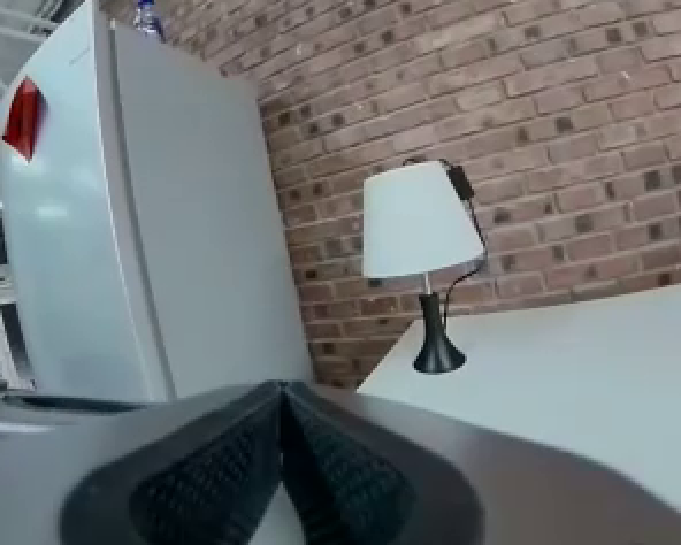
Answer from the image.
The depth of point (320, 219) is 1.01 m.
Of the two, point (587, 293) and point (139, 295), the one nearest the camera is point (139, 295).
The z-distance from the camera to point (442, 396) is 0.56 m.
